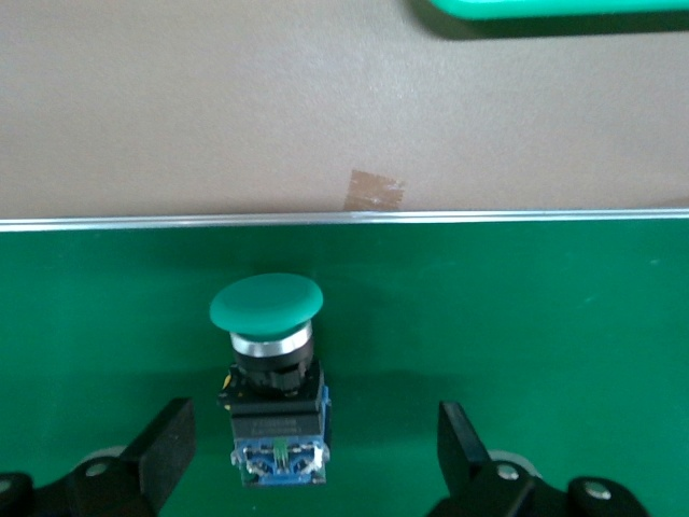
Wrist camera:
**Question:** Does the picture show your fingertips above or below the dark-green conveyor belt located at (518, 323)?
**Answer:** Below

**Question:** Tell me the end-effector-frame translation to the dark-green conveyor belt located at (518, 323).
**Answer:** Right by 0.08 metres, up by 0.03 metres and forward by 0.01 metres

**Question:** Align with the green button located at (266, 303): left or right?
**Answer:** Left

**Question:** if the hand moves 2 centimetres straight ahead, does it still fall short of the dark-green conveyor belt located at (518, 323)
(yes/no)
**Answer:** No

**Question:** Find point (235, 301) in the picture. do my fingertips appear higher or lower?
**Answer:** Lower

